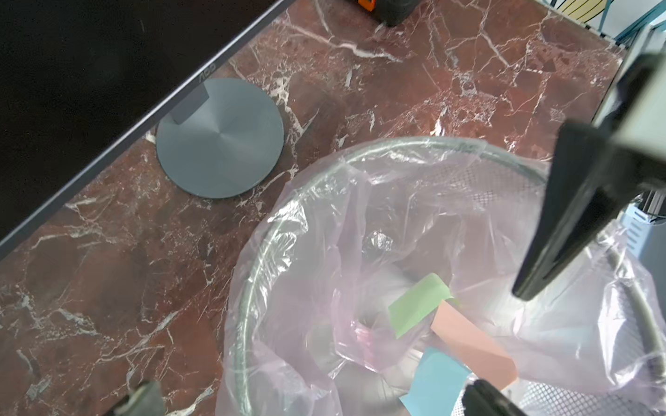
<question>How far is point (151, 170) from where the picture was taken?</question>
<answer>Close to 46.9 centimetres.</answer>
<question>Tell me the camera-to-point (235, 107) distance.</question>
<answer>Somewhere near 49.9 centimetres.</answer>
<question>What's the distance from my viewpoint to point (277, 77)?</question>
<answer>Depth: 53.8 centimetres.</answer>
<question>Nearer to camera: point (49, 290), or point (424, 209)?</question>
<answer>Pretty sure it's point (424, 209).</answer>
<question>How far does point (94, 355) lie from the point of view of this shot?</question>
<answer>38.7 centimetres, roughly.</answer>
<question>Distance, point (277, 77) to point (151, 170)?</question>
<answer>Straight line: 25.1 centimetres.</answer>
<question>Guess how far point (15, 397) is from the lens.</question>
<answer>It's about 36.5 centimetres away.</answer>
